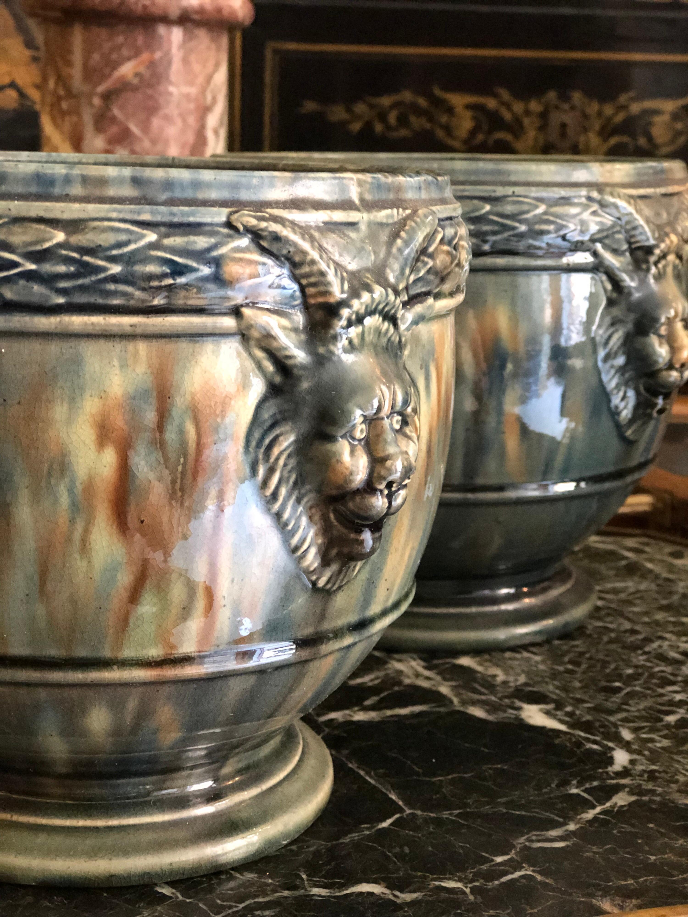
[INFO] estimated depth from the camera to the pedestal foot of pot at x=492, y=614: 115.7 cm
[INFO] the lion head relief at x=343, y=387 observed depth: 78.6 cm
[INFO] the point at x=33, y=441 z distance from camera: 77.3 cm
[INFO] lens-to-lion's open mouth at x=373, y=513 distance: 79.2 cm
